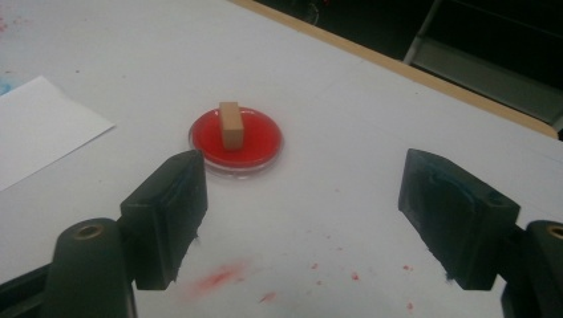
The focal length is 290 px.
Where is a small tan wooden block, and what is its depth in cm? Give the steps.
Pixel: (229, 110)
Opposite edges: (229, 103), (234, 149)
Size in the image = sqrt((234 - 229)**2 + (149 - 103)**2) = 46 px
Real size ~ 3.8 cm
Distance = focal length * real size / size in the image = 290 * 3.8 / 46 = 24.0 cm
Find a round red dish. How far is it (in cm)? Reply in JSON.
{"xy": [248, 159], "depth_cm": 22.6}
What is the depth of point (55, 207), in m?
0.187
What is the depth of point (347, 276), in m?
0.188
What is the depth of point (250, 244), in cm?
19.2
